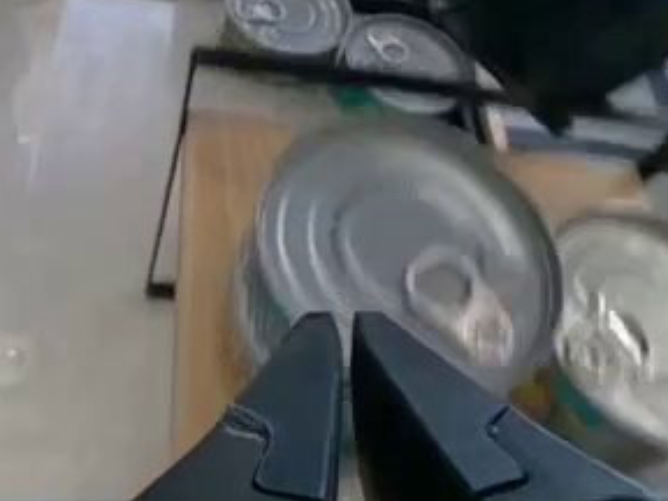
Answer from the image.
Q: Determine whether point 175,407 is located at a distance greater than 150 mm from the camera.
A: Yes.
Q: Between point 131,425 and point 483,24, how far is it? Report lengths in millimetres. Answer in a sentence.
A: Measured point to point, point 483,24 and point 131,425 are 249 mm apart.
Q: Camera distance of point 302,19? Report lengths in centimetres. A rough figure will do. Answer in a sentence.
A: The depth of point 302,19 is 49 cm.
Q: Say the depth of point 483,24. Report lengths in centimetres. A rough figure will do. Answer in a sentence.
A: Point 483,24 is at a depth of 34 cm.
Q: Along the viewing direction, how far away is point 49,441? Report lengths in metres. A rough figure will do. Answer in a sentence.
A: Along the camera's viewing axis, point 49,441 is 0.35 m out.
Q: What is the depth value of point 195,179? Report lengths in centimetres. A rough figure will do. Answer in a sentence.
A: Relative to the camera, point 195,179 sits at a depth of 27 cm.
